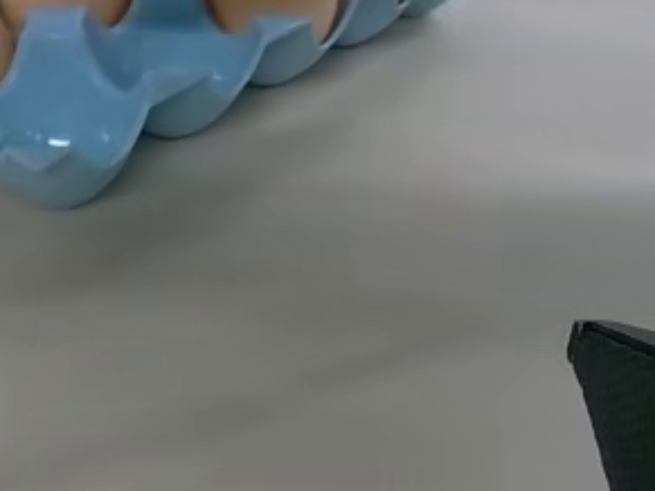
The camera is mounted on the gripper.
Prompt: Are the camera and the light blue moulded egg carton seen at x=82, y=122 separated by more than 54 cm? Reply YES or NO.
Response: NO

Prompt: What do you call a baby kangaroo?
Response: A baby kangaroo is called a joey.

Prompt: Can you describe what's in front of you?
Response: A glossy light blue egg holder with brown eggs in it sits at the top left, partly out of view. The rest is mostly a plain grey surface with soft shadows and reflections. A dark, textured gripper finger pokes in at the lower right.

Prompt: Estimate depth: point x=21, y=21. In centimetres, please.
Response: 25.2 cm

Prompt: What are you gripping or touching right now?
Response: Nothing that I can see; the one finger in view isn't touching any object.

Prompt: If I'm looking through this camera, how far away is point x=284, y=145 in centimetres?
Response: 26.8 cm

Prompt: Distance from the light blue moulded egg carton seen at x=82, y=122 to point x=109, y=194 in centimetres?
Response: 2.0 cm

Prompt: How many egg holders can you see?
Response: Just one.

